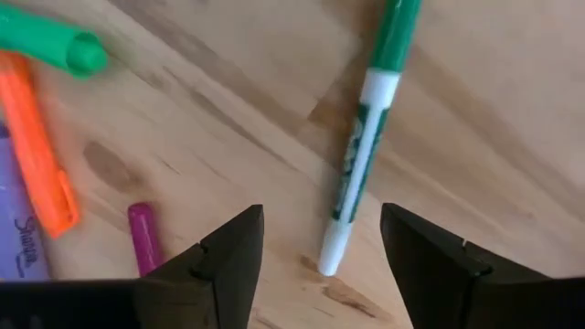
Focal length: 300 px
depth of the green-capped white marker at (360,156) - 0.110 m.
farther item, the point at (511,217) vs the point at (535,66) - The point at (511,217).
the orange marker at (41,156) distance from the point at (343,15) - 0.141 m.
distance the point at (535,66) to the green-capped white marker at (360,156) - 0.066 m.
the orange marker at (41,156) depth estimate - 0.130 m.
the point at (113,132) depth from viewpoint - 0.130 m.
